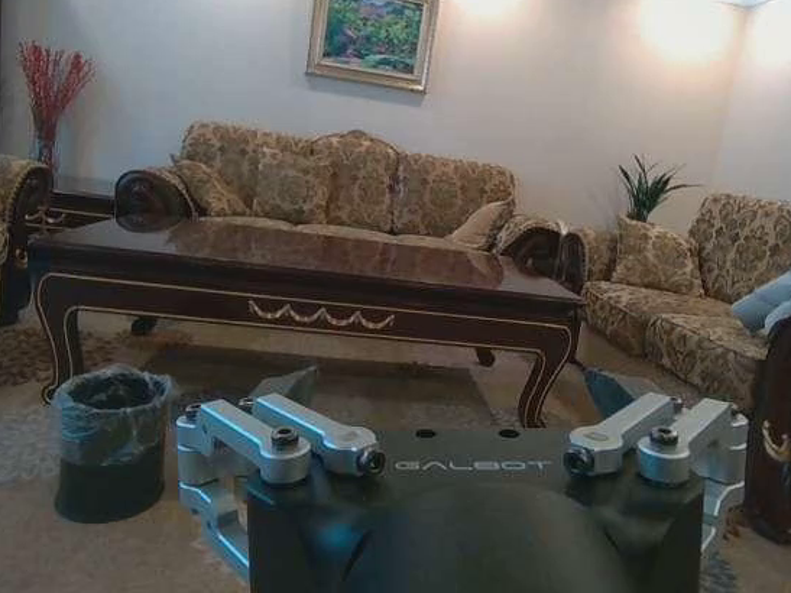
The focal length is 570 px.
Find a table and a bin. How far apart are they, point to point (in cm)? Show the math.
Table: at (304, 281), depth ≈ 174.4 cm
Bin: at (109, 441), depth ≈ 120.6 cm
Gap in the image plane ≈ 44.0 cm
Depth gap = 174.4 − 120.6 = 53.8 cm
Straight-line distance = √(gap in the image plane² + depth gap²) = √(44.0² + 53.8²) = 69.5 cm
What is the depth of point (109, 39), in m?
3.442
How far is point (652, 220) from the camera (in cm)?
404.4
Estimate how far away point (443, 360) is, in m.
2.620
